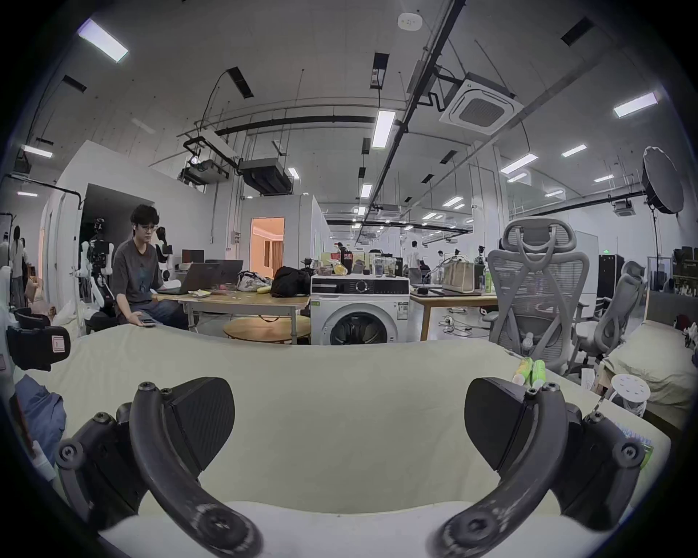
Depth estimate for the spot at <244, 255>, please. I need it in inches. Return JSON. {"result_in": 227.4}
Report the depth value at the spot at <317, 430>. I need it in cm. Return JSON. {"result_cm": 35.0}
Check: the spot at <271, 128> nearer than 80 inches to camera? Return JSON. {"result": false}
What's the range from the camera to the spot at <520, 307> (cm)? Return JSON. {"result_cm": 74.1}
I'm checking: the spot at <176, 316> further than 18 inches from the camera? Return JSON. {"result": true}
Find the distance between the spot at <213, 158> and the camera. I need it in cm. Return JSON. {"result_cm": 423.2}
